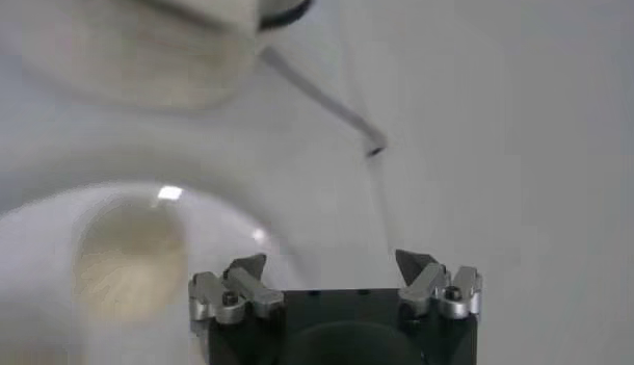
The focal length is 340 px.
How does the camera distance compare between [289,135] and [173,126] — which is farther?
[289,135]

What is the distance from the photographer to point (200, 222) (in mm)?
329

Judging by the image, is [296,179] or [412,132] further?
[412,132]

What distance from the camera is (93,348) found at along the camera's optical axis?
25.6cm

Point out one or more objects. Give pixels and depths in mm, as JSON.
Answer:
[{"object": "bun", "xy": [129, 261], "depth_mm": 288}]

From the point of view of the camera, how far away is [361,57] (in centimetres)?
54.7

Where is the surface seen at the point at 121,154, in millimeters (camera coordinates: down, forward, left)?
(-27, 328, 186)

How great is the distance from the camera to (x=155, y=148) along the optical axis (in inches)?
13.83

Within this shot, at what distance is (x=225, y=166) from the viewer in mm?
393

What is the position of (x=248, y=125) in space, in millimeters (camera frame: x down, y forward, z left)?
(-73, 440, 87)

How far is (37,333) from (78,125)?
17.5 cm

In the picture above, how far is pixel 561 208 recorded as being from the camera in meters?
0.513

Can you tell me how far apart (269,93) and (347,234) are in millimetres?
226

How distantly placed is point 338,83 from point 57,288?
1.466 feet

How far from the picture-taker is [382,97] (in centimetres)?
54.1

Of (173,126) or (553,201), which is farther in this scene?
(553,201)

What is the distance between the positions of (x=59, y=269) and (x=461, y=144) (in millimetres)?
511

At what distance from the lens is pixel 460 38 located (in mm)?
531
